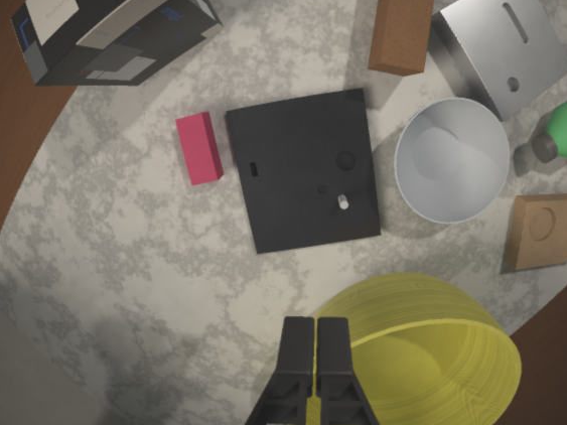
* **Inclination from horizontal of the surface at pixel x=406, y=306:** 89 degrees
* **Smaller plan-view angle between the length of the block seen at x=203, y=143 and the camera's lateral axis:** 77 degrees
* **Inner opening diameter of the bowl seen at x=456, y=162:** 11 centimetres
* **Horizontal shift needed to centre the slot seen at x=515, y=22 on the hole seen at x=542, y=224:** 22 centimetres
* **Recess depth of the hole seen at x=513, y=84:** 1 centimetre
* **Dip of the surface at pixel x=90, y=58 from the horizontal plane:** 90 degrees
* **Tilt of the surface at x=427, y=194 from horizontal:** 52 degrees
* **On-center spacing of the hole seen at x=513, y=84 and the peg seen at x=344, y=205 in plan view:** 20 centimetres
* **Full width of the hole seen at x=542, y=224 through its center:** 4 centimetres
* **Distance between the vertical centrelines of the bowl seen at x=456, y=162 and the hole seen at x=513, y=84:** 10 centimetres
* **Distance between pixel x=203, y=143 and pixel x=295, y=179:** 9 centimetres
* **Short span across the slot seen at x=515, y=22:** 1 centimetre
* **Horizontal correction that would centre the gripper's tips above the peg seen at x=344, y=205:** 4 centimetres
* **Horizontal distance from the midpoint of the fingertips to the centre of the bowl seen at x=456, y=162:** 13 centimetres
